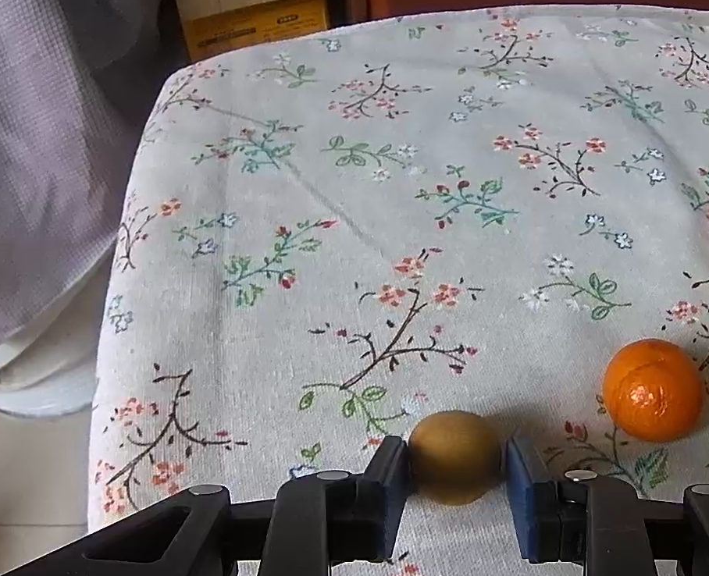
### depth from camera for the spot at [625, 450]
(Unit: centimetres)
16.2

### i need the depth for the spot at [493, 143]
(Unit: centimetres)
27.5

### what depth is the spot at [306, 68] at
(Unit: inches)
13.2

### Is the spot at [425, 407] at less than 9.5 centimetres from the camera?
No

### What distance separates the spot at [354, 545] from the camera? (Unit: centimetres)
10.4

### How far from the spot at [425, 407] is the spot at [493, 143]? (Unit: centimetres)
15.0

